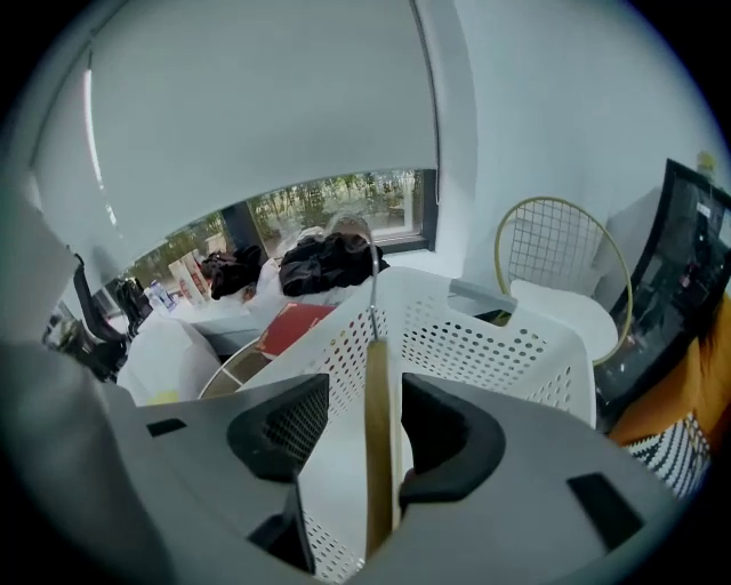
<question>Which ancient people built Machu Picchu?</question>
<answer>The Inca</answer>
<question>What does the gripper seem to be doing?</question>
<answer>Moving a hanger over a laundry basket</answer>
<question>Find the depth of the white perforated container near (x=503, y=344). In cm, please. No need to be exact.</question>
<answer>18 cm</answer>
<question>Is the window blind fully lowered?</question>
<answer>No, it is only partly lowered, leaving the bottom of the window uncovered.</answer>
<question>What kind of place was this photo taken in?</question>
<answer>A room indoors, by a window</answer>
